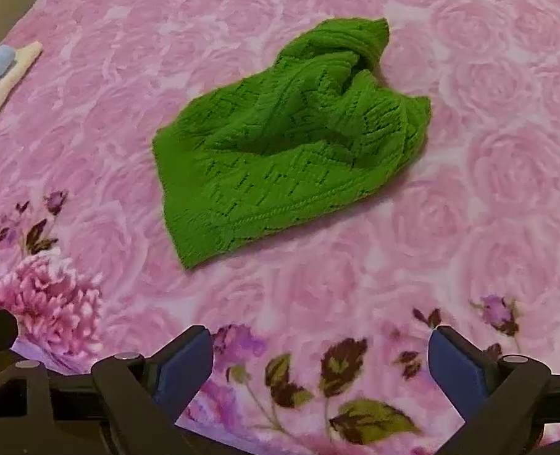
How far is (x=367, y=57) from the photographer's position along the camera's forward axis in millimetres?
508

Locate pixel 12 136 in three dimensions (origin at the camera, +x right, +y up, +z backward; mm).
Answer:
(-513, 172, -759)

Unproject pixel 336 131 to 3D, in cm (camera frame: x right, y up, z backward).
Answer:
(5.9, 10.3, -48.3)

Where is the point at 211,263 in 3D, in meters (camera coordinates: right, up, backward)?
(-0.079, -0.041, -0.528)

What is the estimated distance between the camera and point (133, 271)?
0.55 m

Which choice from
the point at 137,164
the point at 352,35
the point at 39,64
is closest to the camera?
the point at 352,35

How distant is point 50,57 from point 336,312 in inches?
32.08

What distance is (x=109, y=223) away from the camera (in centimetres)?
59.6

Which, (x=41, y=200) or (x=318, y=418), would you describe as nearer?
(x=318, y=418)

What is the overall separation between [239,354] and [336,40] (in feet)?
1.20

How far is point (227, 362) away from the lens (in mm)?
468

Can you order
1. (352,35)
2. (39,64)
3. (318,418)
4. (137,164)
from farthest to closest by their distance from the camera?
(39,64)
(137,164)
(352,35)
(318,418)

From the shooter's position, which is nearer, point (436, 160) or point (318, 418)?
point (318, 418)

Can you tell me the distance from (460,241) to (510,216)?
6.7cm

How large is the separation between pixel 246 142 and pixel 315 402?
1.014 ft

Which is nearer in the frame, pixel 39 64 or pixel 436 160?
pixel 436 160

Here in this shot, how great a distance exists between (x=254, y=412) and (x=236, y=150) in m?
0.31

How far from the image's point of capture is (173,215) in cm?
53.5

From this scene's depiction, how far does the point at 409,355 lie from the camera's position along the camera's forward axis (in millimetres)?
424

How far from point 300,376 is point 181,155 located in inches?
12.36

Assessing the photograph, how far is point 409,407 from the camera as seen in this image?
400 mm

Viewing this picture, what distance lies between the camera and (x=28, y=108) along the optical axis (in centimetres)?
78.7

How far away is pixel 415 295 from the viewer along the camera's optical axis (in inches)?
17.77
